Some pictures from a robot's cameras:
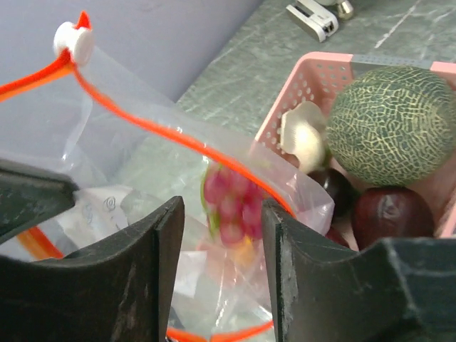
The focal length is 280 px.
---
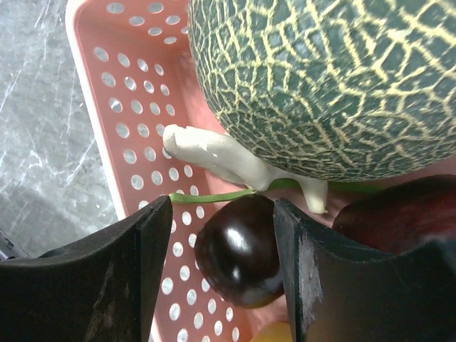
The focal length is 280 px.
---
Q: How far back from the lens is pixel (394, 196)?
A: 128 millimetres.
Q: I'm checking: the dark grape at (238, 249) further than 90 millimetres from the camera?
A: Yes.
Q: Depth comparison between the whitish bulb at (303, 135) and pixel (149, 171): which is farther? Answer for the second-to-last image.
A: Pixel (149, 171).
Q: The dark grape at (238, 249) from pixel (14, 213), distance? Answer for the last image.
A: 325 millimetres.
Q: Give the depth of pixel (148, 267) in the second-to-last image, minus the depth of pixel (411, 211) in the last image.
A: -32 millimetres.
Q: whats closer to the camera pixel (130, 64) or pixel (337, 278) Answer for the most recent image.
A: Pixel (337, 278).
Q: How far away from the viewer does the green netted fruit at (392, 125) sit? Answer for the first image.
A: 230 millimetres.
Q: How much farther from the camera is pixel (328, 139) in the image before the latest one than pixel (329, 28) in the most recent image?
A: 220 millimetres.
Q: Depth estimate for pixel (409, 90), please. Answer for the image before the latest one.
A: 233 millimetres.
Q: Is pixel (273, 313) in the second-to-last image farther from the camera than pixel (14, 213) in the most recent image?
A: No.
